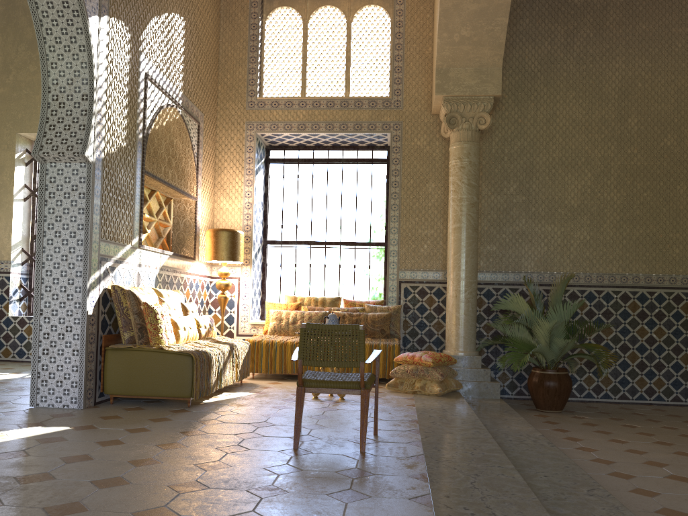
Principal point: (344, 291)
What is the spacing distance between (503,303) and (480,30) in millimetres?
4879

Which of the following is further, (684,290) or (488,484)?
(684,290)

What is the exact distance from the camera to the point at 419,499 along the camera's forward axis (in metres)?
4.28

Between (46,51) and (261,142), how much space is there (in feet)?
18.9

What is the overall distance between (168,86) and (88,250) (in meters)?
3.82

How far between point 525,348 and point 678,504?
4.49 metres

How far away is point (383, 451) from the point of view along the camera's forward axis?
567 cm

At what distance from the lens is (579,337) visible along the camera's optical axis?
11744mm

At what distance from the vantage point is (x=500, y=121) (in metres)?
12.0

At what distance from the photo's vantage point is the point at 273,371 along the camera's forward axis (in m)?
10.9

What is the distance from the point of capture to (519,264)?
11.9m

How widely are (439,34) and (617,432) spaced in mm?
7327

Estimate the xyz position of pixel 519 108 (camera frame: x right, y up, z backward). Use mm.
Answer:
(3526, 3681, -11984)

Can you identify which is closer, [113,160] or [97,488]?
[97,488]

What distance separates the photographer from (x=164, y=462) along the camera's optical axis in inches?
200

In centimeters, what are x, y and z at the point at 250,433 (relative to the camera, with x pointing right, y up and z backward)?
(-99, -151, -631)

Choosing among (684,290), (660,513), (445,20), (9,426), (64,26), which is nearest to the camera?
(660,513)

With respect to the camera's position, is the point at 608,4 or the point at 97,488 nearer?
the point at 97,488

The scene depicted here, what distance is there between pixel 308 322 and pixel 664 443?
20.4 ft

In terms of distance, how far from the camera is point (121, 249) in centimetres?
839

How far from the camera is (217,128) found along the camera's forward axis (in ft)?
41.1

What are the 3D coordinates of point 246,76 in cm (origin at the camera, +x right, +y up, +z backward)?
(-204, 452, -1251)

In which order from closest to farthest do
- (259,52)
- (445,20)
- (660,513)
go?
(660,513), (445,20), (259,52)
